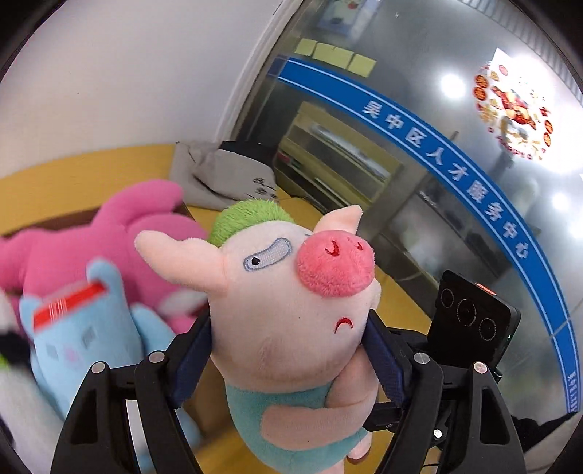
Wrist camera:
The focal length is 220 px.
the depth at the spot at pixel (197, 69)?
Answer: 497 mm.
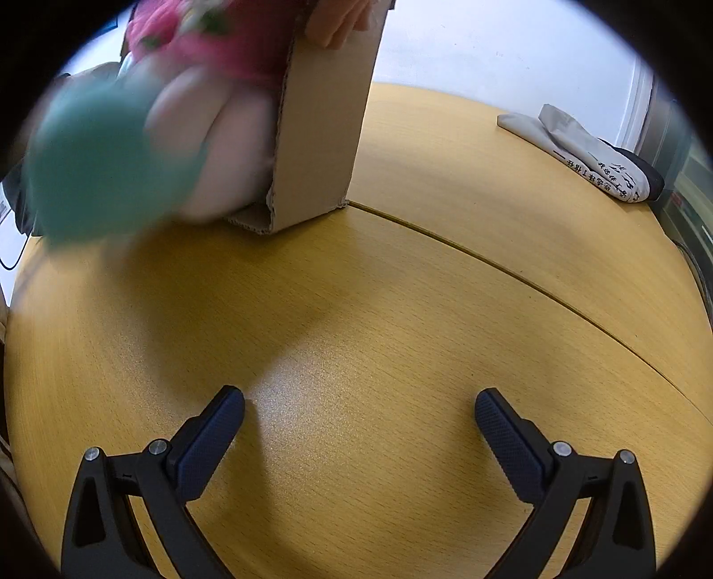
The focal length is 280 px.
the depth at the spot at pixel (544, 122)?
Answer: 357 mm.
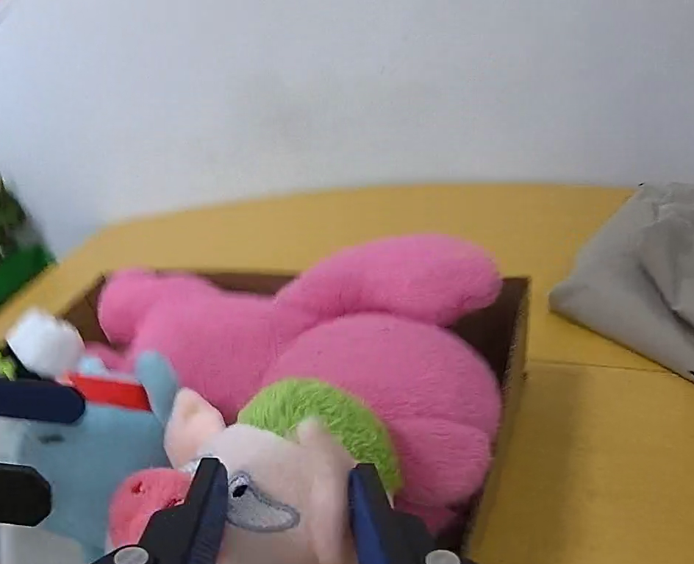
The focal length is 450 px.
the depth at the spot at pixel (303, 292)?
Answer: 261 mm.
